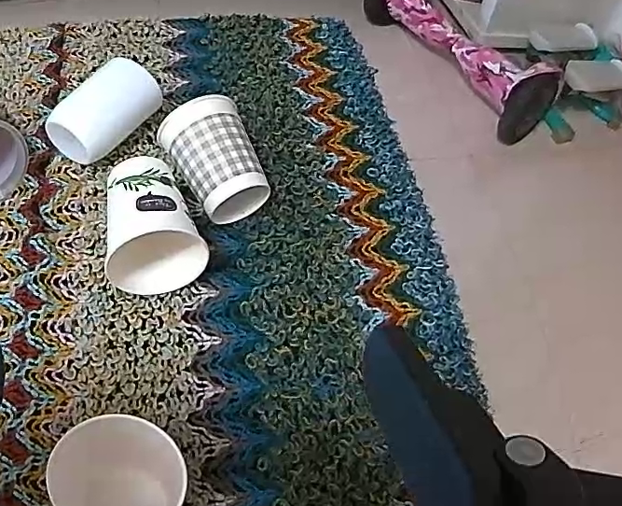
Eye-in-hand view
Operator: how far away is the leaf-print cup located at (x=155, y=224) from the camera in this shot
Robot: 0.364 m
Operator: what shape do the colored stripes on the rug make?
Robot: The stripes run in a zigzag pattern.
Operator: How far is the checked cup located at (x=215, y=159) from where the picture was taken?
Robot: 0.425 m
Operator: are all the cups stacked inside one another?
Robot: No, they're separate.
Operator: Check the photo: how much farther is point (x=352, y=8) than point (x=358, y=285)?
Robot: 1.220 m
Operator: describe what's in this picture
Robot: Several mostly white cups are scattered on a multicolored textured rug, with a dark gripper finger at the lower right and a pink item with black wheels on the pale floor behind.
